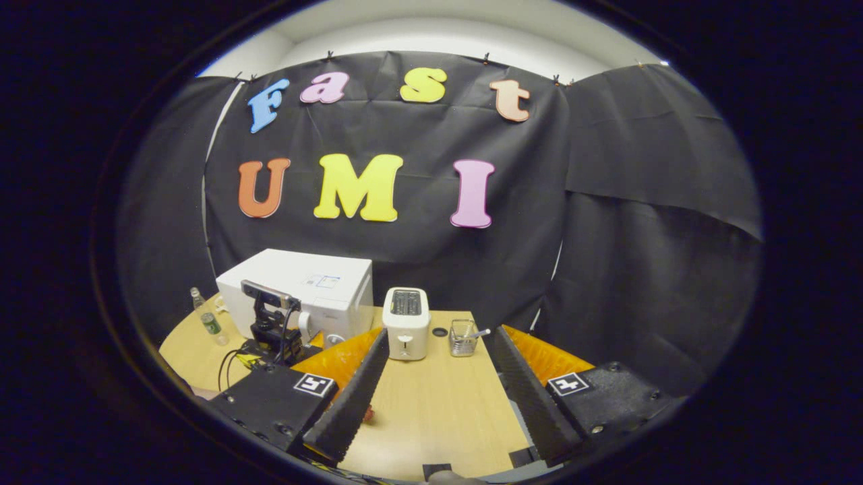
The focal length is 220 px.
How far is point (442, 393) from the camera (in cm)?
42.9
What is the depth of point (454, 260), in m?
0.896
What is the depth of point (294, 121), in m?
0.654
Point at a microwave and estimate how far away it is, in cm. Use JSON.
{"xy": [303, 283], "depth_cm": 46.0}
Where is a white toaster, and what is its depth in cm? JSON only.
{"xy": [406, 322], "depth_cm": 50.9}
